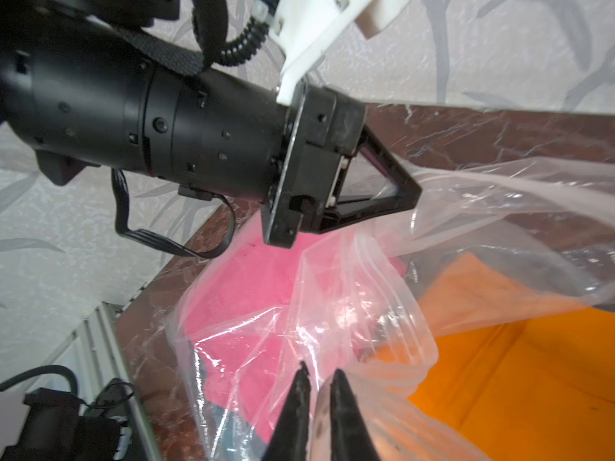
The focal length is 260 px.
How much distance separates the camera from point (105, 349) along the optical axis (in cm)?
50.9

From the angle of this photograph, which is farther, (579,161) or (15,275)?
(15,275)

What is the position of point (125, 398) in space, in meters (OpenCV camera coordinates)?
(-0.281, 0.245, 0.411)

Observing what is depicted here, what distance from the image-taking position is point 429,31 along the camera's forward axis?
1.488ft

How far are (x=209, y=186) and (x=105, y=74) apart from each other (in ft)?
0.18

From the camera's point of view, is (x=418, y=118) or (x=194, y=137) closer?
(x=194, y=137)

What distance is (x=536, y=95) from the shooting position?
1.355 feet

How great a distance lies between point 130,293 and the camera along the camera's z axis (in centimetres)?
63.7

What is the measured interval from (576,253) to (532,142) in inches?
7.06

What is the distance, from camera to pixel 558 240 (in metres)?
0.29

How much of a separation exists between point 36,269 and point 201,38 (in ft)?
2.11

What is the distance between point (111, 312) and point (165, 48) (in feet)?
2.16

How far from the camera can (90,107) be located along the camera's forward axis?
0.343 feet

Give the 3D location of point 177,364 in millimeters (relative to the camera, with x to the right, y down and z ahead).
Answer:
(-206, 200, 419)

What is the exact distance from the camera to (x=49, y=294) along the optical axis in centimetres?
53.8

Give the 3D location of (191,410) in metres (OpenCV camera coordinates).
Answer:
(-0.162, 0.235, 0.366)

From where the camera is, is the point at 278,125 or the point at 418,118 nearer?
the point at 278,125

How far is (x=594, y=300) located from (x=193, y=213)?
0.72 metres

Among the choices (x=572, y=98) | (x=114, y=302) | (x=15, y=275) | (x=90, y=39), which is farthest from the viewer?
(x=114, y=302)

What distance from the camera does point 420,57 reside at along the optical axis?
494mm

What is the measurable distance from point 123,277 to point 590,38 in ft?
3.01

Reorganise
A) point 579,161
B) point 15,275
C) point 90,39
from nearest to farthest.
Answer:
point 90,39 < point 579,161 < point 15,275

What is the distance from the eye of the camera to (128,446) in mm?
367
